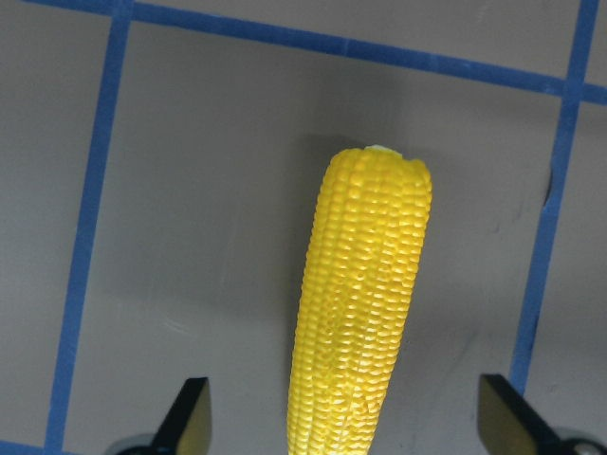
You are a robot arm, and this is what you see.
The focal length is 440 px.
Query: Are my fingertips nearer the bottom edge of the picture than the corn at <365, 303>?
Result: Yes.
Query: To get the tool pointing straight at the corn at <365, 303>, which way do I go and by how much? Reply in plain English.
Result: 0.5 in to the right and 0.9 in up to line up with the corn at <365, 303>.
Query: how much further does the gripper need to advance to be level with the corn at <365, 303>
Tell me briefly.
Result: 1.1 in.
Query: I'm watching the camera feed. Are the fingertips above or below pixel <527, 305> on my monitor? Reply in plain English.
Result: The fingertips appear below pixel <527, 305> in the shot.
